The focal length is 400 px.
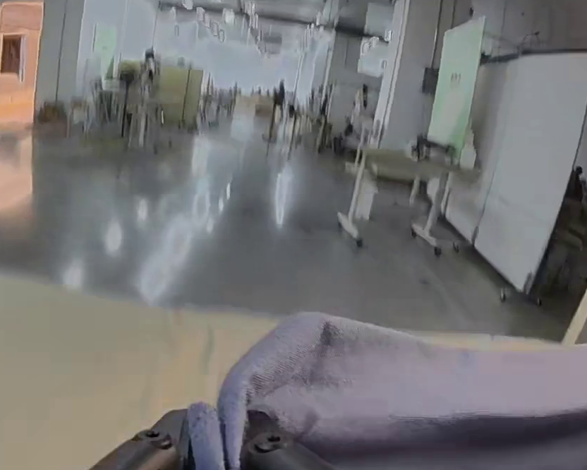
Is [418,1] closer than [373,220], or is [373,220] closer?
[373,220]

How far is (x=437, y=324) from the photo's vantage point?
79.72 inches

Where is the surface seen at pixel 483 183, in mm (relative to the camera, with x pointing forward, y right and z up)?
(3434, 1753, 470)

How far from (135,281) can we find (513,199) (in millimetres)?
2788

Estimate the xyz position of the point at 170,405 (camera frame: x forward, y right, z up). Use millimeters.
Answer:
(555, -182, -262)

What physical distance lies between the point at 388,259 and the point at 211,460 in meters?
2.810

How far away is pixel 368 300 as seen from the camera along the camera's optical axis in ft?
7.019

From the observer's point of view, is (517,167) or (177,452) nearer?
(177,452)

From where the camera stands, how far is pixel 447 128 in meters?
3.788

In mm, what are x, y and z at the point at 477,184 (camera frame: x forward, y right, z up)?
(3565, 1750, 472)

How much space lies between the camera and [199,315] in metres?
0.812

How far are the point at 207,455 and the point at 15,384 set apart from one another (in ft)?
1.944

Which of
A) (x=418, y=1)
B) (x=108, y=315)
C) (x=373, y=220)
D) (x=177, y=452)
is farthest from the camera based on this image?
(x=418, y=1)

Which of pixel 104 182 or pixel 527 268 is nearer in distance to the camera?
pixel 527 268

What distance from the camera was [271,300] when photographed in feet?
6.306

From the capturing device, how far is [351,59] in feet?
19.741

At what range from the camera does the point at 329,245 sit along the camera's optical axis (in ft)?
9.261

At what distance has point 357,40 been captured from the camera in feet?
19.485

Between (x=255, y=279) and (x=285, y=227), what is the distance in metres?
0.962

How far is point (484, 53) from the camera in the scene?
371.9 centimetres

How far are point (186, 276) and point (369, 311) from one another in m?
0.948

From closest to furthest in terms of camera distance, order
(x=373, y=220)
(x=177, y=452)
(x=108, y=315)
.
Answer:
(x=177, y=452) < (x=108, y=315) < (x=373, y=220)

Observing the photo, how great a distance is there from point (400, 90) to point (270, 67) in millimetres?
2280
